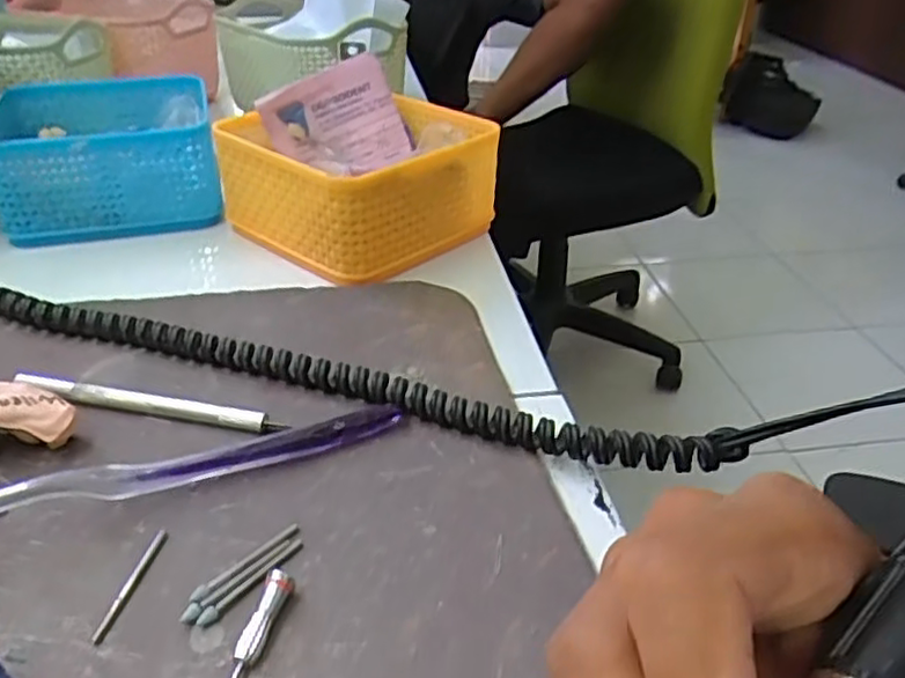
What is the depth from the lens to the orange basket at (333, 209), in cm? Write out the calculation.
Opposite edges: (225, 205), (496, 176)
Physical span parallel to the image plane ≈ 16.8 cm
Span in pixels = sqrt((496 - 225)^2 + (205 - 176)^2) = 273 px
Focal length ≈ 760 px
Depth = focal length * physical span / span in pixels = 760 * 16.8 / 273 = 46.8 cm
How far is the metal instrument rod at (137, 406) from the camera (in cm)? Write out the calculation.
Opposite edges: (17, 382), (289, 427)
Physical span parallel to the image plane ≈ 11.5 cm
Span in pixels = sqrt((289 - 17)^2 + (427 - 382)^2) = 276 px
Depth = focal length * physical span / span in pixels = 760 * 11.5 / 276 = 31.7 cm
